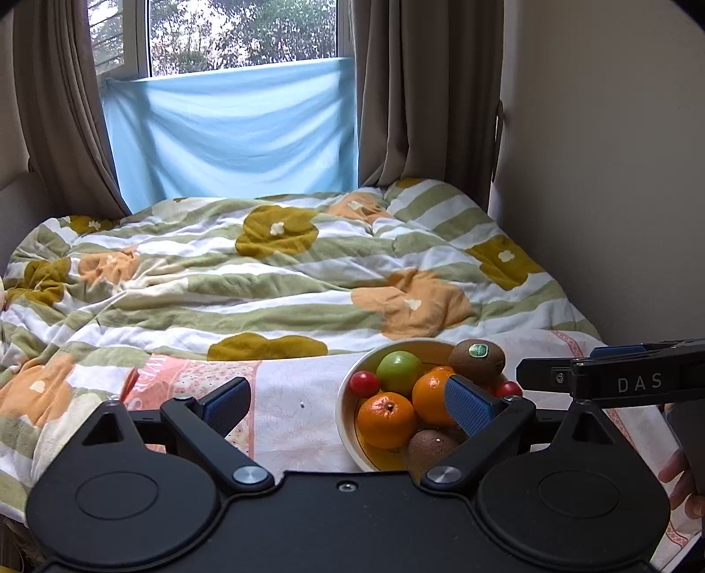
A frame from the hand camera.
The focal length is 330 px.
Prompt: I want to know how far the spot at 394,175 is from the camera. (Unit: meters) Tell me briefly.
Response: The camera is separated from the spot at 394,175 by 1.233m.

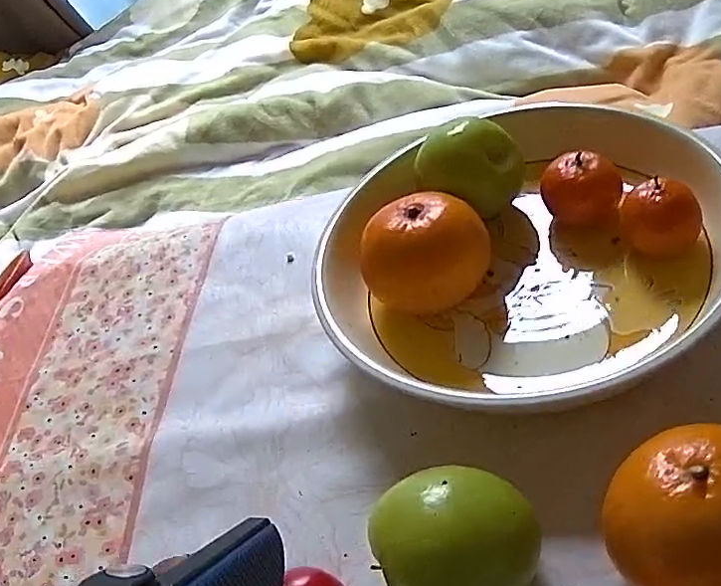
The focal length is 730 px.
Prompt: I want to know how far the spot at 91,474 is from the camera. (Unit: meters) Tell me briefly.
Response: The camera is separated from the spot at 91,474 by 0.350m.

